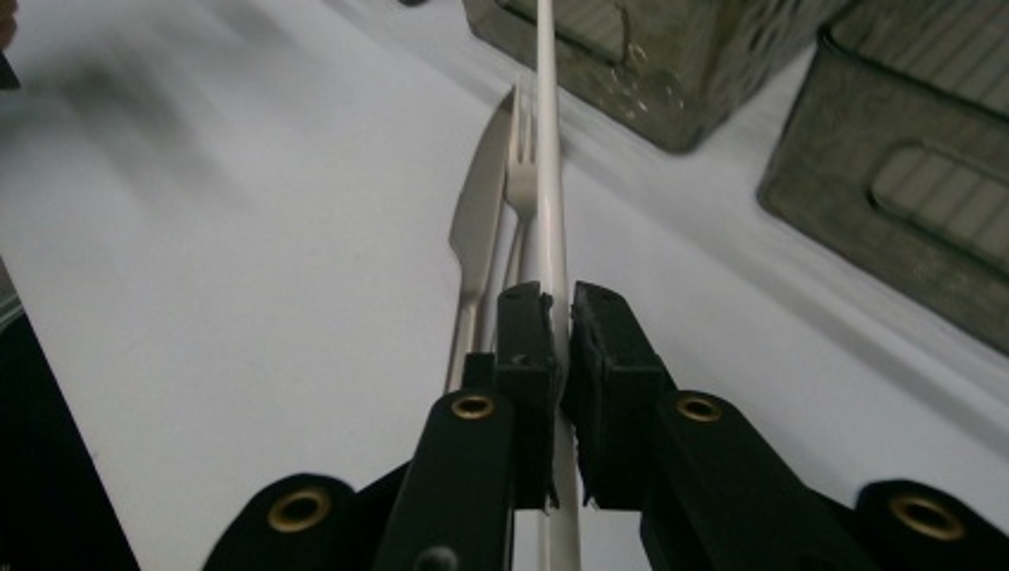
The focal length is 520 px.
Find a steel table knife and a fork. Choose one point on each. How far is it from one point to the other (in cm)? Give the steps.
Steel table knife: pixel (477, 208), depth ≈ 22.9 cm
Fork: pixel (519, 184), depth ≈ 23.2 cm
Difference across the image ≈ 2.2 cm
Depth difference = 23.2 − 22.9 = 0.3 cm
Distance = √(difference across the image² + depth difference²) = √(2.2² + 0.3²) = 2.2 cm
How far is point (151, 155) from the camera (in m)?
0.289
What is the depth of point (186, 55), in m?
0.328
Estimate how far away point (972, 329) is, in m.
0.172
